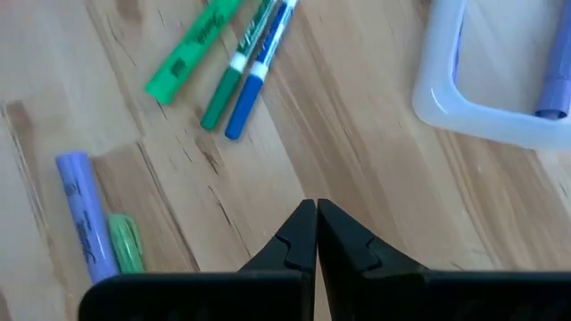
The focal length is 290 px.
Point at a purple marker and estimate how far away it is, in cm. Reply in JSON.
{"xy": [74, 164], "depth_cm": 19.2}
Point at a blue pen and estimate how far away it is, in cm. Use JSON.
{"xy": [256, 77], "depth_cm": 20.0}
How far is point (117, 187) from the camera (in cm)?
20.3
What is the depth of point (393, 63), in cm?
21.0
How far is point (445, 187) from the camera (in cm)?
20.1
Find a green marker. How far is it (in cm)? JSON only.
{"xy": [173, 72], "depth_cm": 19.7}
